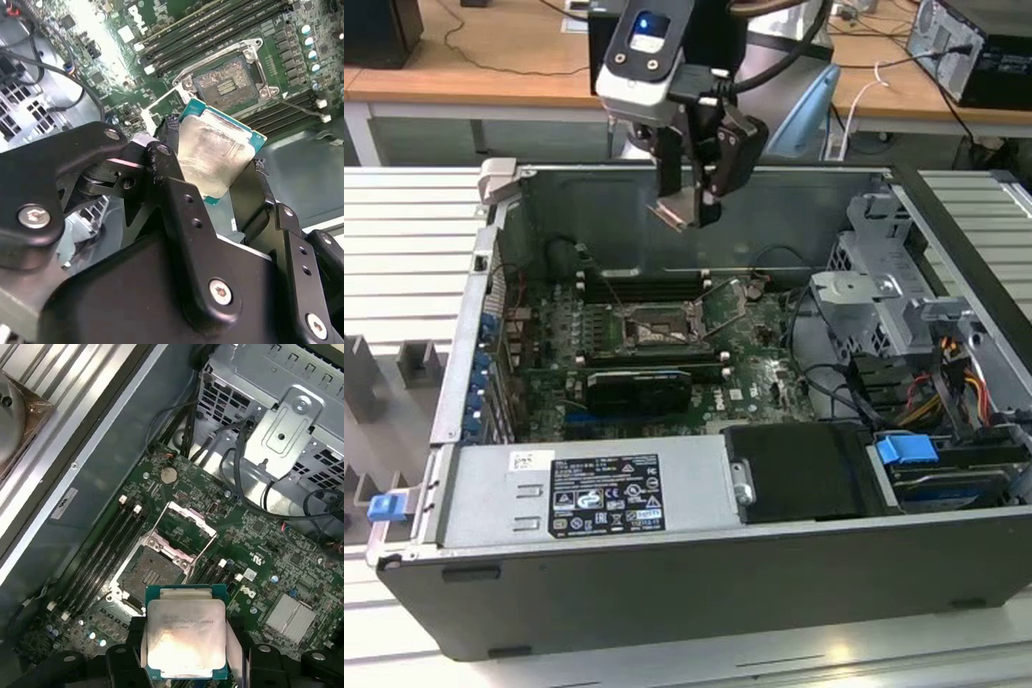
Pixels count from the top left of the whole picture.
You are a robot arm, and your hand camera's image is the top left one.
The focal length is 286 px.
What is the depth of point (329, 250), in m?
0.105
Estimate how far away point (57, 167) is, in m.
0.076
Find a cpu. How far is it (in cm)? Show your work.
Pixel: (214, 155)
Opposite edges: (178, 124), (240, 172)
Apparent size = √((240 - 178)² + (172 - 124)²) = 78 px
Physical size ≈ 4.2 cm
Distance from the camera = focal length · physical size / apparent size = 286 · 4.2 / 78 = 15.4 cm
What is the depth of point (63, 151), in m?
0.083
